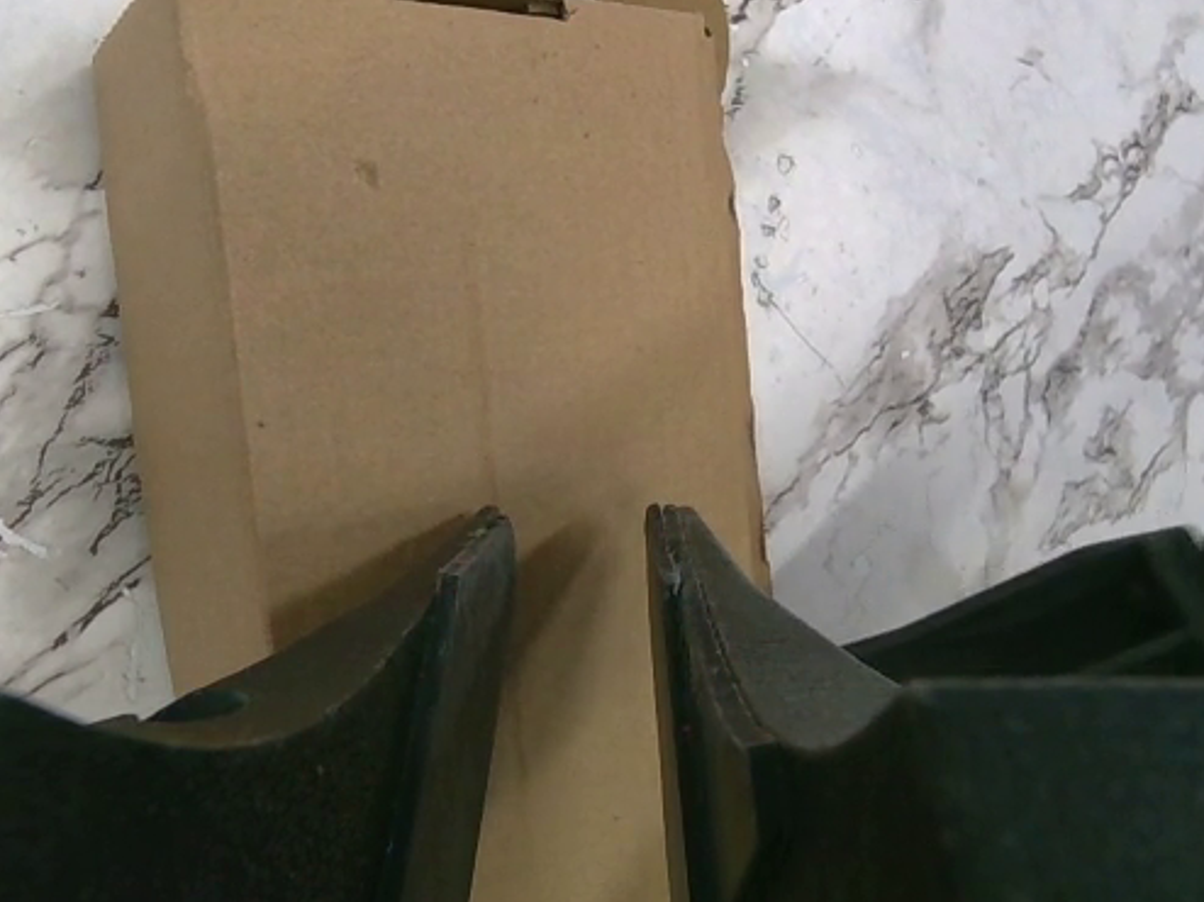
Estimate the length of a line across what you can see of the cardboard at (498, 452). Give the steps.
Actual size ~ 10.6 cm
Edges: (145, 479), (752, 434)
Size in pixels = sqrt((752 - 145)**2 + (479 - 434)**2) = 609 px
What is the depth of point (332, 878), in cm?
6.0
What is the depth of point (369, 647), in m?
0.089
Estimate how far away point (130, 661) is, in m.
0.169
